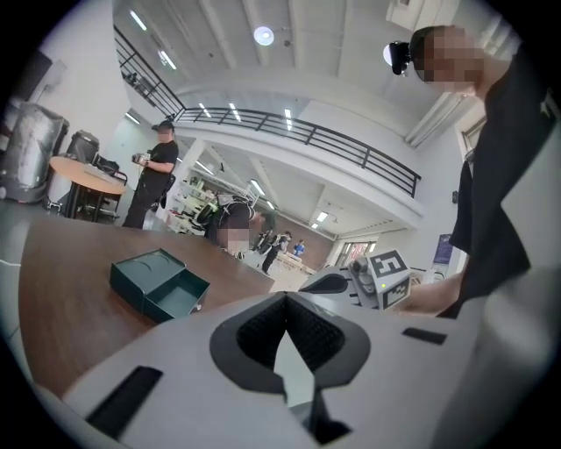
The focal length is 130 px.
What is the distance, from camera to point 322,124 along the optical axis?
2.635 m

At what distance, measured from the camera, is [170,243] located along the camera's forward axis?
0.664 metres

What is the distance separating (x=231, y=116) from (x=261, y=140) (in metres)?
1.966

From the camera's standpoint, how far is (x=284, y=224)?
5401mm

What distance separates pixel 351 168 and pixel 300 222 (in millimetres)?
3386

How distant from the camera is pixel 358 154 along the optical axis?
2384mm

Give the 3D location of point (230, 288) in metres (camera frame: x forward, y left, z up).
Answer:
(0.633, 0.276, -0.323)

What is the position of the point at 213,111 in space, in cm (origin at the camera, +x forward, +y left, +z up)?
(328.4, 233.5, 383.1)

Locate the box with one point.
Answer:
(156, 284)

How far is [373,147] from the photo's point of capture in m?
2.391

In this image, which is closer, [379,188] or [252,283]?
[252,283]

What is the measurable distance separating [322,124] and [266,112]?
58.08 inches

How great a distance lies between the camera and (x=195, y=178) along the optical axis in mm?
2905

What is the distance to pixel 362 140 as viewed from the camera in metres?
2.448

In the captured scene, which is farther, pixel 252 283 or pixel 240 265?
pixel 240 265

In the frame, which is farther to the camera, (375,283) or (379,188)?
(379,188)

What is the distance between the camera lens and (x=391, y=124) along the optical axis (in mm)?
2329

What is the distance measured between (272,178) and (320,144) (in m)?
1.991
